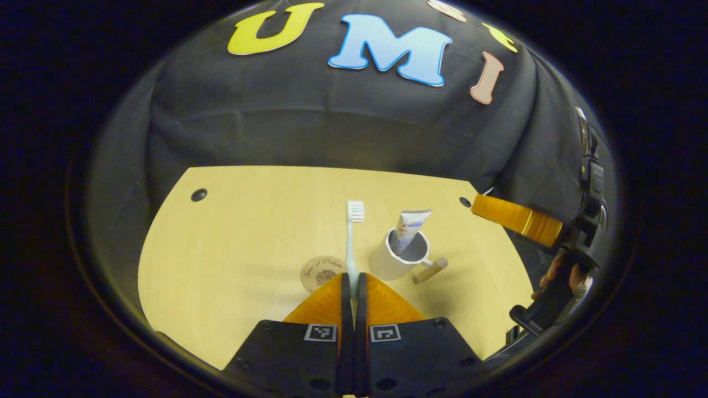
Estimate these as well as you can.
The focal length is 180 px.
Question: Which of the spot at [272, 219] and the spot at [317, 95] is at the front, depth-wise? Use a full sentence.
Answer: In this photo, of the spot at [272, 219] and the spot at [317, 95], the one closer to the camera is the spot at [272, 219].

Question: Find the depth of the spot at [388, 198]. Give it in centimeters. Use a full sentence.
Answer: The spot at [388, 198] appears at a camera distance of 61.1 centimeters.

Question: How far is the spot at [391, 92] from me, looking through this camera in centimeters? Use a full sentence.
Answer: Looking through the camera, the spot at [391, 92] is about 60.2 centimeters away.

